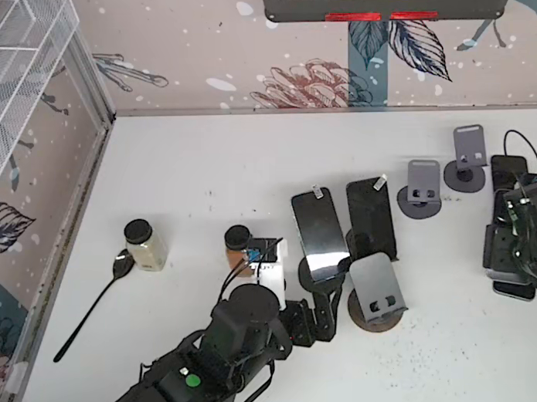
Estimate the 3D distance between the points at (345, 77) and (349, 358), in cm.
59.9
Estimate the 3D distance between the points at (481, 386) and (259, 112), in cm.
73.5
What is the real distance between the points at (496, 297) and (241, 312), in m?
0.515
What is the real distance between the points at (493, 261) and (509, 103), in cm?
56.4
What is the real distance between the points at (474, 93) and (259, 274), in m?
0.743
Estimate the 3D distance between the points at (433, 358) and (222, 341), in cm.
41.1
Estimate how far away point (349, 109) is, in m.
1.278
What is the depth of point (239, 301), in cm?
61.5
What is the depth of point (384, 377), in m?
0.872
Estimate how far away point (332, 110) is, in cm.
128.4
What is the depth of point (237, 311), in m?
0.602
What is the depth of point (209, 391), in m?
0.591
